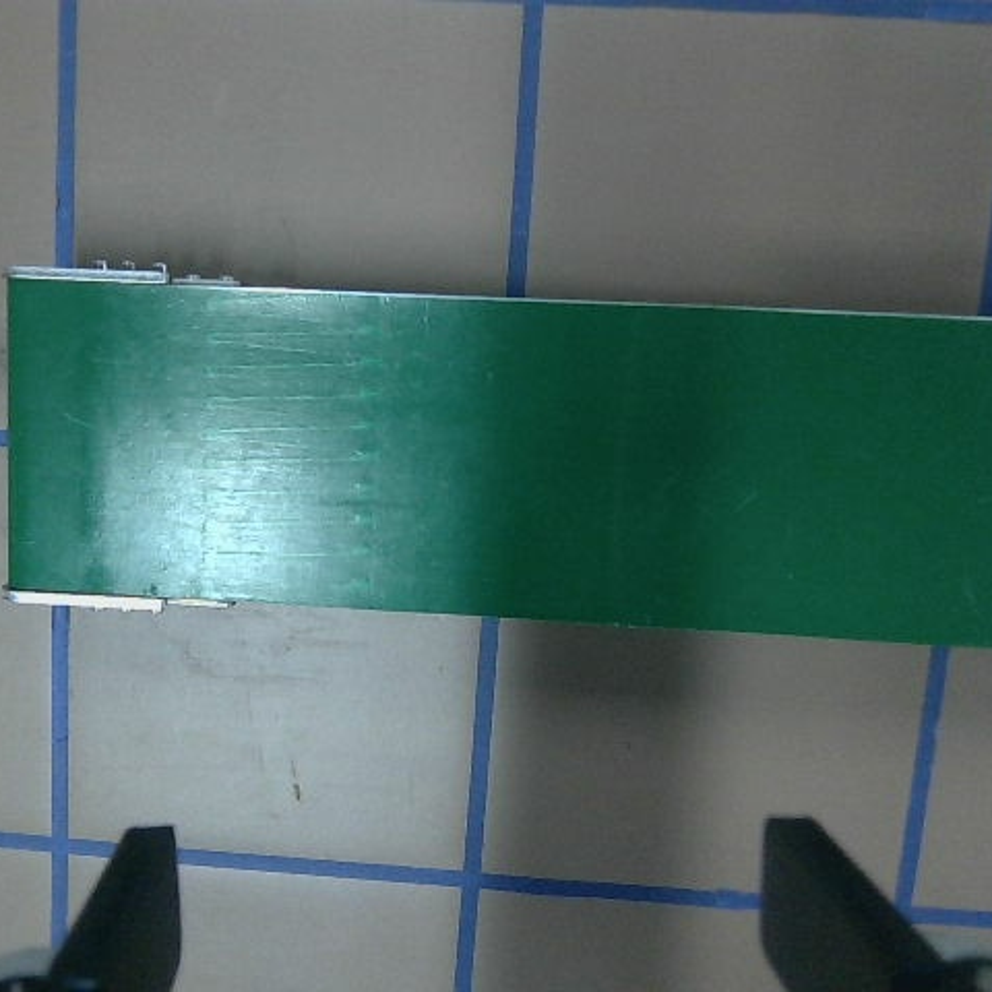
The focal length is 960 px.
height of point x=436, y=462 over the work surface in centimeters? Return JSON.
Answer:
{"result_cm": 7.5}
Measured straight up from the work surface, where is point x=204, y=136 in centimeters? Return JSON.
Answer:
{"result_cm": 0.0}
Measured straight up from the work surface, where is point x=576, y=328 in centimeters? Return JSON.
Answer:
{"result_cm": 7.6}
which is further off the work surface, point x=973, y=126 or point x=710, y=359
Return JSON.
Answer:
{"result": "point x=710, y=359"}
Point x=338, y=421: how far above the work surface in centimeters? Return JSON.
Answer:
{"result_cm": 7.5}
